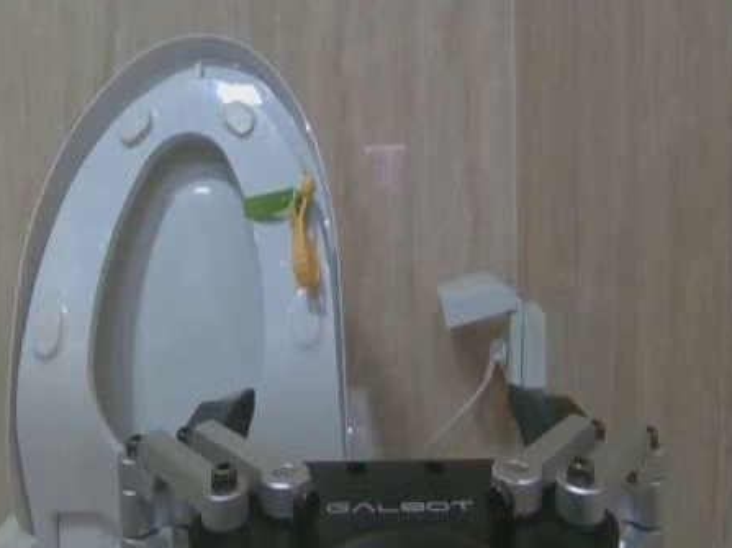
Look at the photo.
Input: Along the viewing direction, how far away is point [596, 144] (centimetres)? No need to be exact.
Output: 62 centimetres
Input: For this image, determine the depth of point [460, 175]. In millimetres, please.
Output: 947 millimetres
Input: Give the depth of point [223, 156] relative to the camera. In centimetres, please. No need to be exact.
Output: 66 centimetres
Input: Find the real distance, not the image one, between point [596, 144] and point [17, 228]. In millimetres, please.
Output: 969 millimetres
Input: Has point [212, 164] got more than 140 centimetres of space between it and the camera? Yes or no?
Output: No
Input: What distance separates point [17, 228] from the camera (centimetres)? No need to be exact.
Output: 94 centimetres
